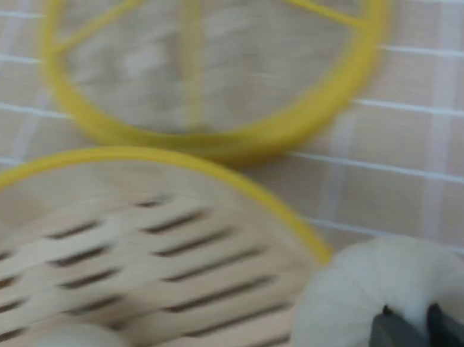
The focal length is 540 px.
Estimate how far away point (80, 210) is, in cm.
27.3
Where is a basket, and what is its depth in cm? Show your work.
Position in the image: (213, 79)
Edge pixels: (49, 83), (364, 83)
Size in pixels = 364 - 49 = 315 px
True size ≈ 18.5 cm
Depth = focal length · true size / size in pixels = 540 · 18.5 / 315 = 31.7 cm
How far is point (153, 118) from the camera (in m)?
0.299
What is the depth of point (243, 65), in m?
0.300
